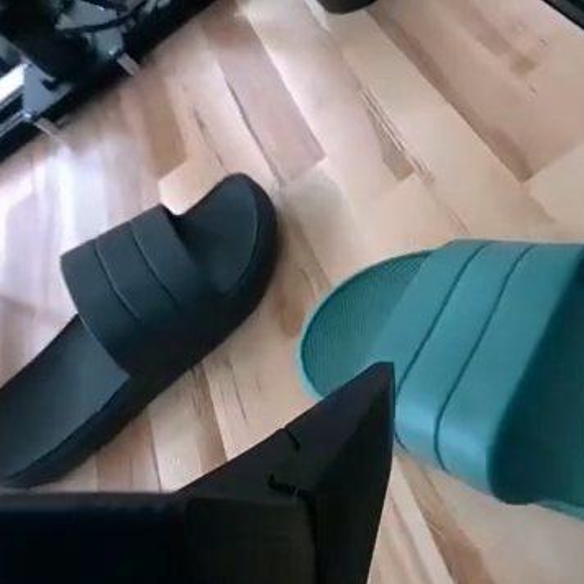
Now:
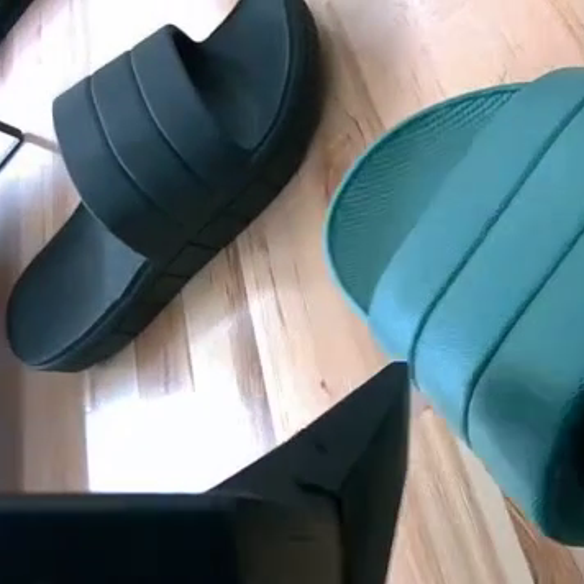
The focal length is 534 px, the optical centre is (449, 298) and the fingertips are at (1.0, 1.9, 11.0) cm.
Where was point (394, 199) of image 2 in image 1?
[353, 324]
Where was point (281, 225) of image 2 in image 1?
[243, 348]
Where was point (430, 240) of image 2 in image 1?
[389, 346]
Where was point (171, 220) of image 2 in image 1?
[159, 345]
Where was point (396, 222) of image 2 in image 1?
[356, 340]
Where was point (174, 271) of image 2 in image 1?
[150, 387]
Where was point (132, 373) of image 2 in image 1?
[92, 483]
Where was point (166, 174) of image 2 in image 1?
[161, 310]
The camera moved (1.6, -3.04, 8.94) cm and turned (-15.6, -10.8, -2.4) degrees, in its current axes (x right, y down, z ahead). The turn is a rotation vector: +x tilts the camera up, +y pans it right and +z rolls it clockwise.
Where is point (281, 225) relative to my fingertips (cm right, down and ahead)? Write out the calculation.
Match in image 1: (243, 348)
Lens distortion: small
Without the rotation = (243, 348) rotated by (15.6, 10.8, 2.4) degrees = (352, 196)
Parallax in x = 352 - 281 = 71 px
Pixels from centre = 352 - 449 = -97 px
Depth = (focal length × move right - pixels from centre × move ahead) / parallax = (534 × 1.6 - (-97) × 8.94) / 71 = (854.4 - (-867.18)) / 71 = 1721.58 / 71 = 24.2 cm
Right of the camera = (x - centre x) × depth / focal length = (281 - 449) × 24.2 / 534 = -7.6 cm
Down from the camera = (y - centre y) × depth / focal length = (225 - 298) × 24.2 / 534 = -3.3 cm
From the fingertips = (right, down, depth) - fingertips = (-7.6, -3.3, 24.2) - (1.0, 1.9, 11.0) = (-8.6, -5.2, 13.2) cm
Between the fingers? no
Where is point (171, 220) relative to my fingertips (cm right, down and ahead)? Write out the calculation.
Match in image 1: (159, 345)
Lens distortion: small
Without the rotation = (159, 345) rotated by (15.6, 10.8, 2.4) degrees = (277, 191)
Parallax in x = 277 - 171 = 106 px
Pixels from centre = 277 - 449 = -172 px
Depth = (focal length × move right - pixels from centre × move ahead) / parallax = (534 × 1.6 - (-172) × 8.94) / 106 = (854.4 - (-1537.68)) / 106 = 2392.08 / 106 = 22.6 cm
Right of the camera ≈ -12.0 cm
Down from the camera ≈ -3.3 cm
From the fingertips = (right, down, depth) - fingertips = (-12.0, -3.3, 22.6) - (1.0, 1.9, 11.0) = (-13.0, -5.2, 11.6) cm
Between the fingers? no
